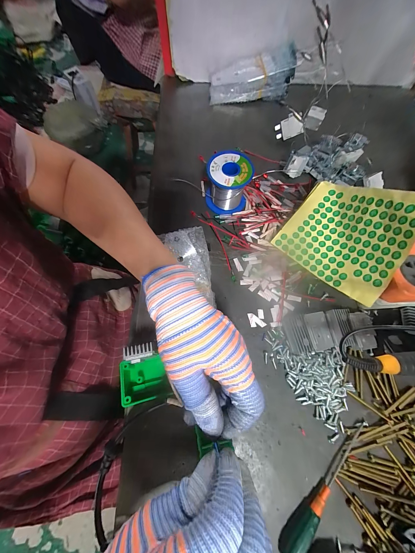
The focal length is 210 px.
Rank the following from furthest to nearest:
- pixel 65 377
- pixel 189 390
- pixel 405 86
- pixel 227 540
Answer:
pixel 405 86 > pixel 65 377 > pixel 189 390 > pixel 227 540

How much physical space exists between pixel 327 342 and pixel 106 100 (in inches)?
46.53

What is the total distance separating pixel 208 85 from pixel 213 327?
546 millimetres

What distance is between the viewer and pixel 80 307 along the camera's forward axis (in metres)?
0.321

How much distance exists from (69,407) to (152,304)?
21.6 centimetres

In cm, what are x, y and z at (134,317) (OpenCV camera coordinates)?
(-9.6, 5.5, 27.5)

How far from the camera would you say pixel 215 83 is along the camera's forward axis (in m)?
0.436

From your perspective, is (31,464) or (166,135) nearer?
(31,464)

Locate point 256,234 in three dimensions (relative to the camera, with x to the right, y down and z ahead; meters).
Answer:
(0.076, -0.066, 0.324)

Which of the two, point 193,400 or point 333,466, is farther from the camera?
point 333,466

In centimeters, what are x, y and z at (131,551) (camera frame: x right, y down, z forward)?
(-4.3, 15.6, 11.8)

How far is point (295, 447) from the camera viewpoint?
9.24 inches

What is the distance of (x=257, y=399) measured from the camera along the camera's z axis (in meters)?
0.155

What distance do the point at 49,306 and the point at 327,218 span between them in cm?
37.6

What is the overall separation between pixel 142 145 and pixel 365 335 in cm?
175.5

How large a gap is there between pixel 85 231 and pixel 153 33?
1038mm

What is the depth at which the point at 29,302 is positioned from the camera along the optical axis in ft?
0.659

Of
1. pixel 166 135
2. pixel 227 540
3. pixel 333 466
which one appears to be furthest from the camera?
pixel 166 135

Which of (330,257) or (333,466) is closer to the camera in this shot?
(333,466)

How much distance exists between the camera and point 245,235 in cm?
32.3

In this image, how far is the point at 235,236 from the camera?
320 mm

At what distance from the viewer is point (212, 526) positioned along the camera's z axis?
0.109m

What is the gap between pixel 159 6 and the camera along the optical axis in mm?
370
